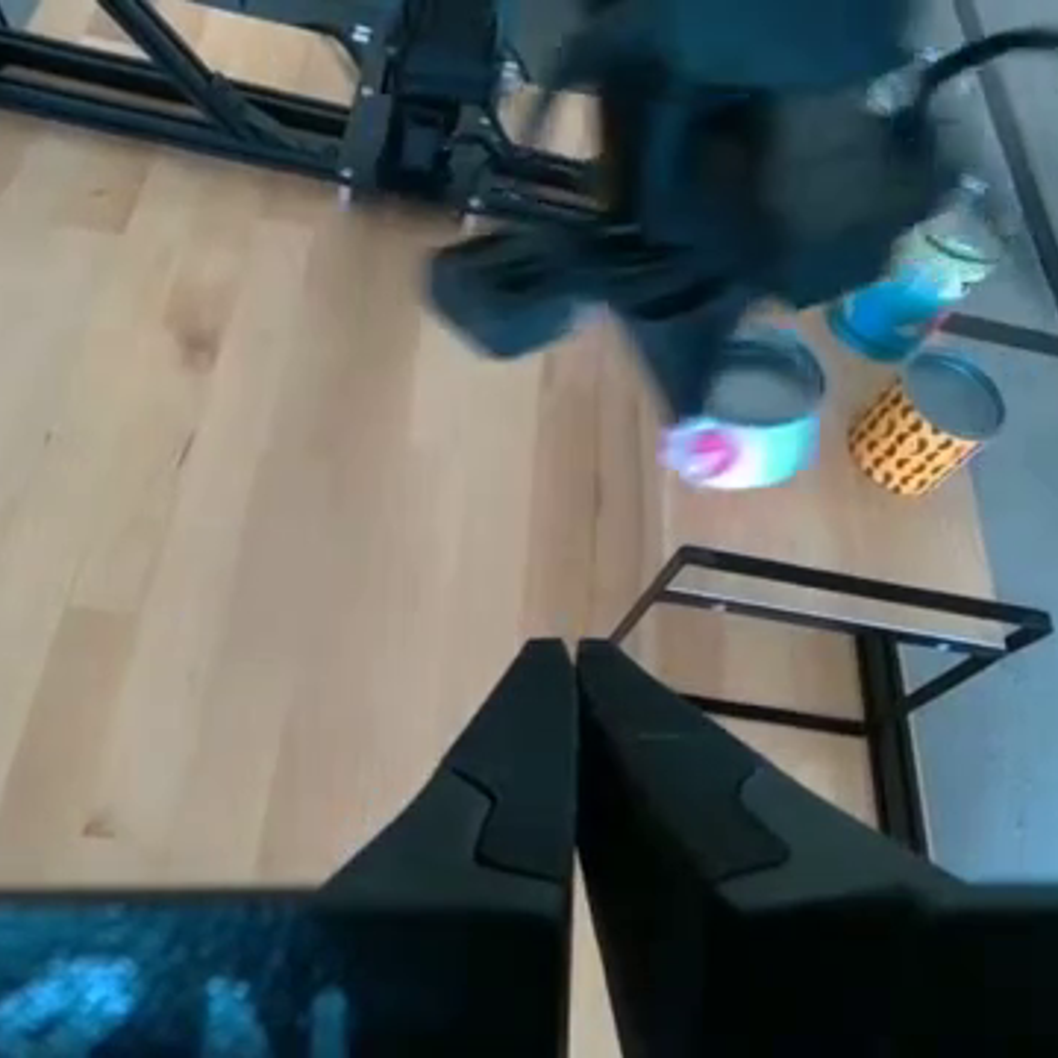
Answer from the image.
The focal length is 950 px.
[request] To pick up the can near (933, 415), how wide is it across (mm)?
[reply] Around 56 mm across.
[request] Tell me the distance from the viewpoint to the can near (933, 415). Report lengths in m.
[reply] 0.515 m or so.
